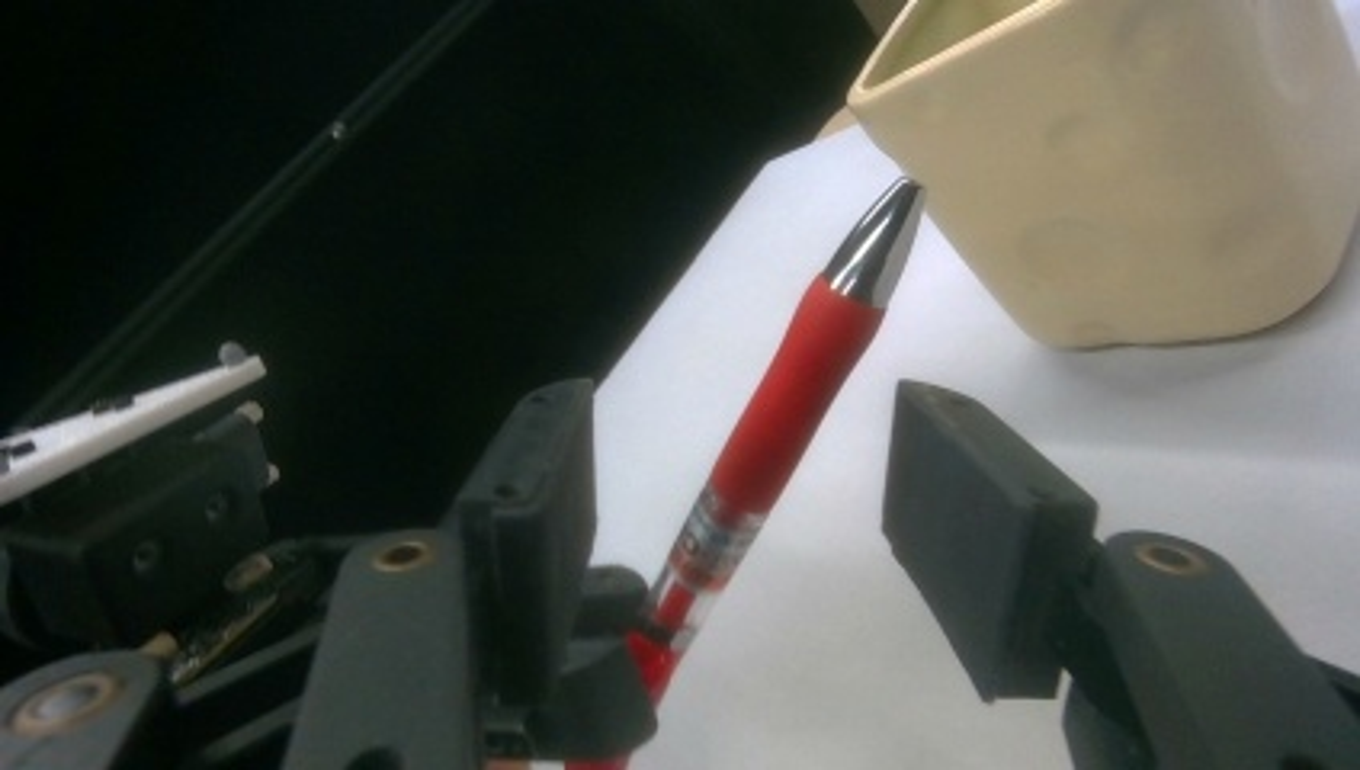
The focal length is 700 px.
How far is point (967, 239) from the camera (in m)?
0.207
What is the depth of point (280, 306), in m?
1.128
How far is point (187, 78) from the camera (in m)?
1.075
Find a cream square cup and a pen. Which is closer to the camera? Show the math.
Cream square cup: pixel (1121, 136), depth ≈ 15.4 cm
Pen: pixel (838, 316), depth ≈ 11.2 cm
Comparison: 11.2 < 15.4
Answer: pen
